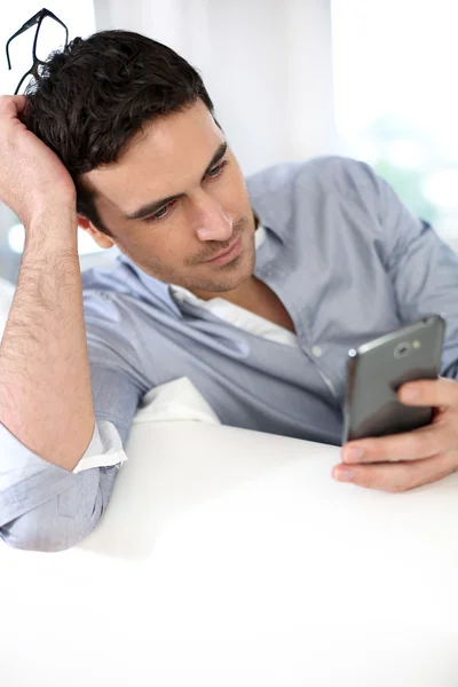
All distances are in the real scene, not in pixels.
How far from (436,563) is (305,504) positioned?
162 millimetres

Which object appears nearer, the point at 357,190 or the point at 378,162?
the point at 357,190

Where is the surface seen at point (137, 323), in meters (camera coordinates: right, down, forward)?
(-0.14, -0.03, 1.22)

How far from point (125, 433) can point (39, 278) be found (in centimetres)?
23

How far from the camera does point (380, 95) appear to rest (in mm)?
1616

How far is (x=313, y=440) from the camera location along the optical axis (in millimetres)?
1272

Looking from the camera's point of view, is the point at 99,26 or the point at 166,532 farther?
the point at 99,26

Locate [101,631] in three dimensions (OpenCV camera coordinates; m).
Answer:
(-0.14, 0.32, 0.89)

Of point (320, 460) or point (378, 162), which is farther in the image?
point (378, 162)

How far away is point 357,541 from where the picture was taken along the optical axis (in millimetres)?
821

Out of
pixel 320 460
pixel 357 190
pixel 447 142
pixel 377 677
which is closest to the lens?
pixel 377 677

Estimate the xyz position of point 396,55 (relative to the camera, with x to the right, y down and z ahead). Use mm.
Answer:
(334, -573, 1574)

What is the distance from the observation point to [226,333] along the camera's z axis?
1221mm

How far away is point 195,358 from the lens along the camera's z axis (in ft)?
3.97

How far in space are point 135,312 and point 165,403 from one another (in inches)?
7.8

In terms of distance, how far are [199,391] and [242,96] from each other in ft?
2.57

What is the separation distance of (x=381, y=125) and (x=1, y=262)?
32.3 inches

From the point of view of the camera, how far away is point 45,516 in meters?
0.88

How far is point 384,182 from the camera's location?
132cm

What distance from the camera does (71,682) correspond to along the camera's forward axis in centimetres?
93

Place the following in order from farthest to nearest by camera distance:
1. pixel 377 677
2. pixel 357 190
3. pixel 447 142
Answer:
pixel 447 142 > pixel 357 190 > pixel 377 677

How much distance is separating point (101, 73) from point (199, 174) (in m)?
0.18

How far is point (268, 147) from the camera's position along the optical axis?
5.75 feet
